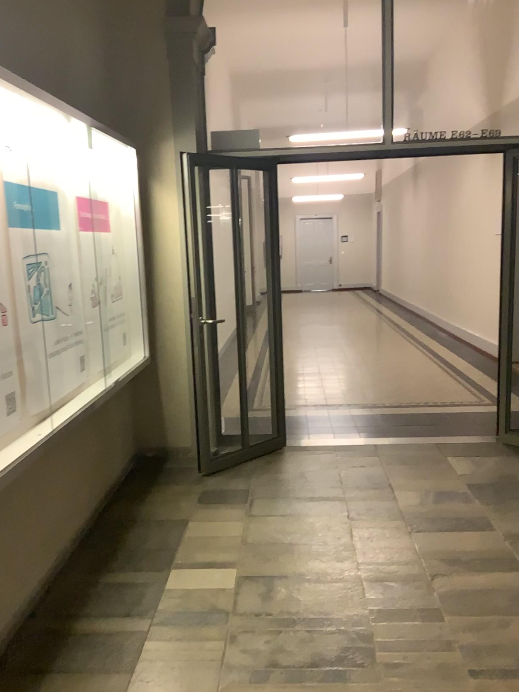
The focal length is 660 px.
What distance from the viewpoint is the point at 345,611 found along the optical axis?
2764 millimetres

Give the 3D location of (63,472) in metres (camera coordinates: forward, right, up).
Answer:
(3.27, -0.97, -0.63)

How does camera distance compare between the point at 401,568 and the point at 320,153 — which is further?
the point at 320,153

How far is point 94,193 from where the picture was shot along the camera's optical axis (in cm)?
376

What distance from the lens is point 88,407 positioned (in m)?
3.46

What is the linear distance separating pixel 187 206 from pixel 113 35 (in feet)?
4.28

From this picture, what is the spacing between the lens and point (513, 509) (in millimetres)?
3702

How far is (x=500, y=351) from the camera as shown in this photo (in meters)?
4.76

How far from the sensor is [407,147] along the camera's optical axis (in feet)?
15.7

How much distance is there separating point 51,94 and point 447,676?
3.13 metres

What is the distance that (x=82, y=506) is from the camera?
362 cm

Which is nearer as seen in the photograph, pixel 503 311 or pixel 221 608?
pixel 221 608

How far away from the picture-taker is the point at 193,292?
14.2 feet

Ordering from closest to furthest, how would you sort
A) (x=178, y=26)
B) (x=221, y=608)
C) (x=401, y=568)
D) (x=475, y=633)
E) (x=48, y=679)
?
1. (x=48, y=679)
2. (x=475, y=633)
3. (x=221, y=608)
4. (x=401, y=568)
5. (x=178, y=26)

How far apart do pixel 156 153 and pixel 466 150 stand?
2166 millimetres

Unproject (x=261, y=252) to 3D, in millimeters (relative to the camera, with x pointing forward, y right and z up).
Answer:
(4788, 18, 676)

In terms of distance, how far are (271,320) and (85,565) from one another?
229cm

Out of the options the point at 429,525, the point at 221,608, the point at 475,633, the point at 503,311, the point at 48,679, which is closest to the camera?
the point at 48,679

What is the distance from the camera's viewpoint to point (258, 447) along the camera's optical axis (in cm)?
489

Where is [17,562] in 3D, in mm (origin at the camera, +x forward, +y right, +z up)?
(2763, -1015, -906)

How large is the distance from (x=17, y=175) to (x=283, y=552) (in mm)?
2152

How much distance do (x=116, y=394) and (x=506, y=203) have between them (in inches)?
116

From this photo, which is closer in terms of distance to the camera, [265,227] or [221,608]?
[221,608]
